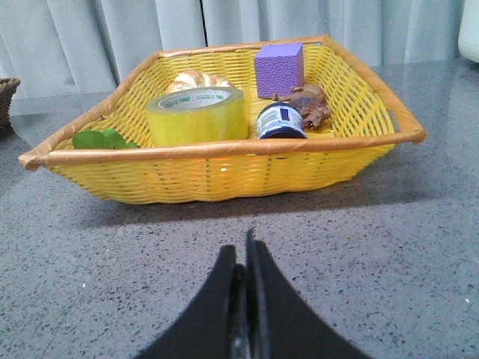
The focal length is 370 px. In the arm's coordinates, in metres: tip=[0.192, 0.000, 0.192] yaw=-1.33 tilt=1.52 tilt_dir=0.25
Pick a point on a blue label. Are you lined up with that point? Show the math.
Blue label: at (281, 123)
Going straight down, the gripper lands: below the picture
Error right in the picture ~ 0.032 m
Error up in the picture ~ 0.213 m
Picture right, in the arm's axes = (cos(yaw), sin(yaw)) = (cos(-1.33), sin(-1.33)) = (0.238, -0.971)
Picture up, in the arm's axes = (-sin(yaw), cos(yaw)) = (0.971, 0.238)
Move = error right * picture right + error up * picture up = 0.032 * (0.238, -0.971) + 0.213 * (0.971, 0.238) = (0.214, 0.020) m
New position = tip + move = (0.192, 0.000) + (0.214, 0.020) = (0.406, 0.020) m
Distance to move = sqrt(0.214**2 + 0.020**2) = 0.215 m
Lined up (within 0.02 m)? 0.215 >= 0.02, so no
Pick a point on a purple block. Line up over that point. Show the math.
Purple block: at (279, 69)
Going straight down, the gripper lands: below the picture
Error right in the picture ~ 0.053 m
Error up in the picture ~ 0.427 m
Picture right, in the arm's axes = (cos(yaw), sin(yaw)) = (cos(-1.33), sin(-1.33)) = (0.238, -0.971)
Picture up, in the arm's axes = (-sin(yaw), cos(yaw)) = (0.971, 0.238)
Move = error right * picture right + error up * picture up = 0.053 * (0.238, -0.971) + 0.427 * (0.971, 0.238) = (0.427, 0.050) m
New position = tip + move = (0.192, 0.000) + (0.427, 0.050) = (0.619, 0.050) m
Distance to move = sqrt(0.427**2 + 0.050**2) = 0.430 m
Lined up before moving (within 0.02 m)? 0.430 >= 0.02, so no
